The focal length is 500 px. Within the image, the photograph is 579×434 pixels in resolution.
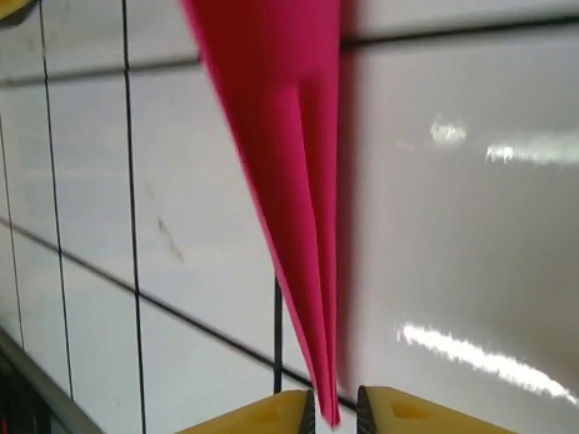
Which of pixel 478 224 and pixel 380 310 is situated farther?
pixel 380 310

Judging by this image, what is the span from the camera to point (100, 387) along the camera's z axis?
0.287m

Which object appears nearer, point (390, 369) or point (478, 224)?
point (478, 224)

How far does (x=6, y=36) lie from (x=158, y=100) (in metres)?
0.197

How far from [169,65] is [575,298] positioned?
160mm

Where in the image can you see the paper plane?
(278, 114)

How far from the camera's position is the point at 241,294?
17.5 centimetres

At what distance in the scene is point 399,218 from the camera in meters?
0.122

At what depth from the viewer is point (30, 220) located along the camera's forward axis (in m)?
0.345

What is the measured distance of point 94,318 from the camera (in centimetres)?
28.1

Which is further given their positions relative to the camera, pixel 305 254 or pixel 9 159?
pixel 9 159

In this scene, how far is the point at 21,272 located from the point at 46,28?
0.184m

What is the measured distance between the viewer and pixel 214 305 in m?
0.189

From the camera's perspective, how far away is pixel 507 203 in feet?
0.333

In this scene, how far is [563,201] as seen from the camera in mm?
93

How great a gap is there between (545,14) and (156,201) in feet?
0.534

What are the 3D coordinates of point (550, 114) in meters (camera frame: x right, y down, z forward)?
(0.051, -0.020, 0.093)

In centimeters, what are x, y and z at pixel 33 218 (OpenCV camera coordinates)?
(-17.0, 0.1, 34.0)
